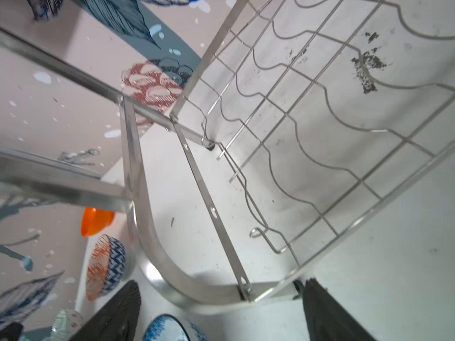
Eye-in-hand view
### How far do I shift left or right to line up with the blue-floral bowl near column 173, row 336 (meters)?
About 0.059m to the left.

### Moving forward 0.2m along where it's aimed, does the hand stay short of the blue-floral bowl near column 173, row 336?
No

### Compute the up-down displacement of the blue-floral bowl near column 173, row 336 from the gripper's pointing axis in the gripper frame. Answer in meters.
Estimate: 0.199m down.

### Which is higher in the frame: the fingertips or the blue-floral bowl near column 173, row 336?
In the frame, the fingertips appear higher than the blue-floral bowl near column 173, row 336.

